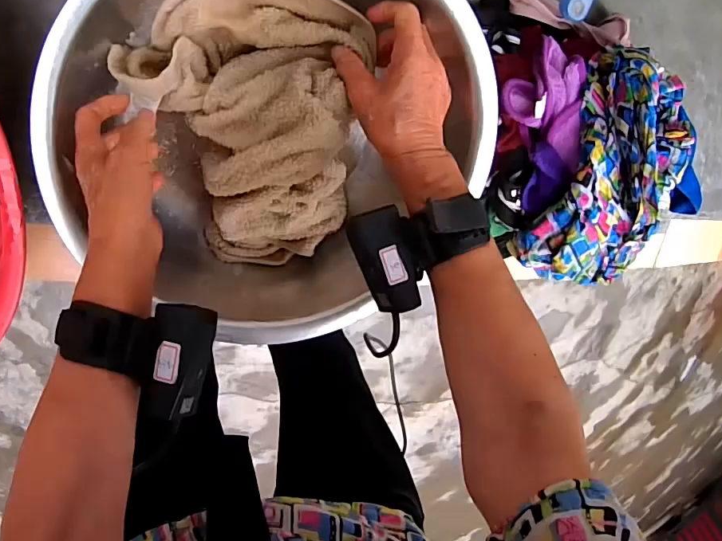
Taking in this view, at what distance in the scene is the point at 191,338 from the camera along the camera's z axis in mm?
264

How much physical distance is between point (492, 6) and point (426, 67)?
0.17 m

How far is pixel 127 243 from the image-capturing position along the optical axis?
10.24 inches

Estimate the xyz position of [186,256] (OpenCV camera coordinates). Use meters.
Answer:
(-0.155, -0.011, 0.419)

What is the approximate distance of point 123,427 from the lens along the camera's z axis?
25.8cm

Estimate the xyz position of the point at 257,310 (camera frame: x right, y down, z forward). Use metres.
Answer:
(-0.089, 0.035, 0.421)

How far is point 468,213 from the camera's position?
306 mm

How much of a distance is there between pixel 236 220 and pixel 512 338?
0.775ft

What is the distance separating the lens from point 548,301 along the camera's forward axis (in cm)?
133.5

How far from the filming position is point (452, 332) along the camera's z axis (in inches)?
12.63

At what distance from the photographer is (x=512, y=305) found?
304 mm

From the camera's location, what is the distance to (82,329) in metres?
0.24

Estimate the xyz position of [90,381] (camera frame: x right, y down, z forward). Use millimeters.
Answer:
(-147, 67, 240)

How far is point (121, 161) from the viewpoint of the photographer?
10.31 inches

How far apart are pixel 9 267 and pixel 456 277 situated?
32.1cm

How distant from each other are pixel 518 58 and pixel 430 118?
0.14 metres
